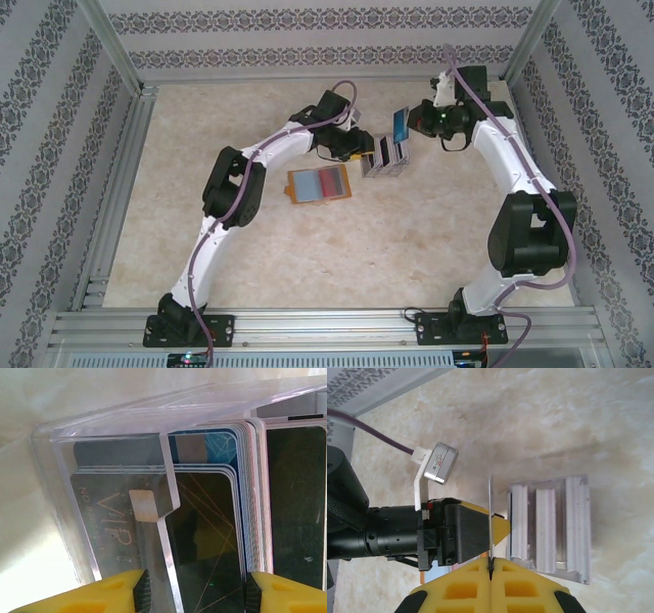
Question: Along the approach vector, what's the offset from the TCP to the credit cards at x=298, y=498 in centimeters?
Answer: About 1.9 cm.

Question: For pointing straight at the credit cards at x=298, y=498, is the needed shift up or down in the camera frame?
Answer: Up.

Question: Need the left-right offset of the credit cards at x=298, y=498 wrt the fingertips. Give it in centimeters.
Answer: Right by 3.5 cm.

